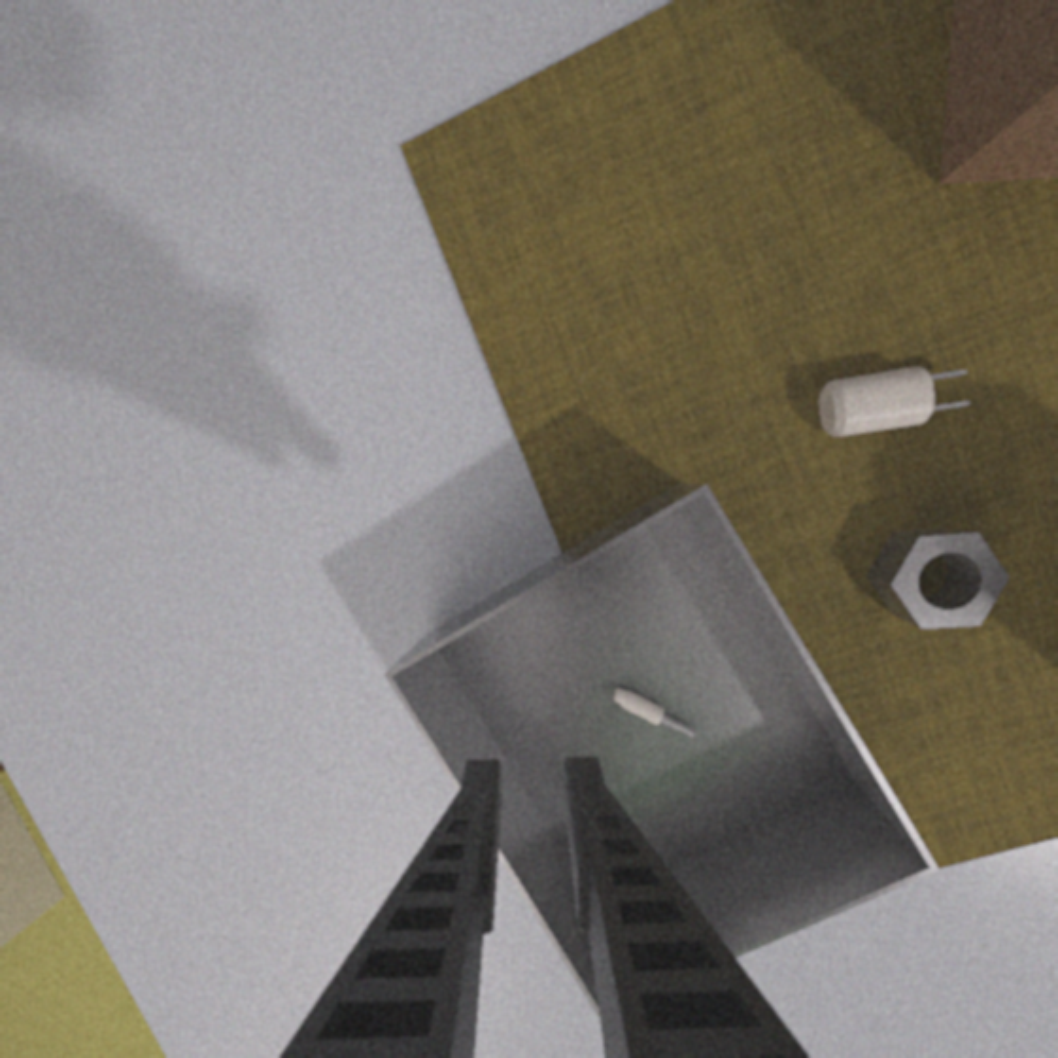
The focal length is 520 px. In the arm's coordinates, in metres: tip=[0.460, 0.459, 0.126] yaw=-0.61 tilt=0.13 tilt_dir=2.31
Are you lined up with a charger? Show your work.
Charger: pixel (881, 401)
Spot straight below the gripper: (561, 630)
Offset right in the image ≈ 0.132 m
Offset up in the image ≈ 0.101 m
Image right, in the arm's axes = (cos(yaw), sin(yaw)) = (cos(-0.61), sin(-0.61)) = (0.820, -0.573)
Image up, in the arm's axes = (-sin(yaw), cos(yaw)) = (0.573, 0.820)
Move = offset right × image right + offset up × image up = 0.132 × (0.820, -0.573) + 0.101 × (0.573, 0.820) = (0.166, 0.007) m
Goal = tip + move = (0.460, 0.459) + (0.166, 0.007) = (0.626, 0.466) m
Distance to move = √(0.166² + 0.007²) = 0.166 m
Lined up (within 0.02 m)? 0.166 ≥ 0.02, so no
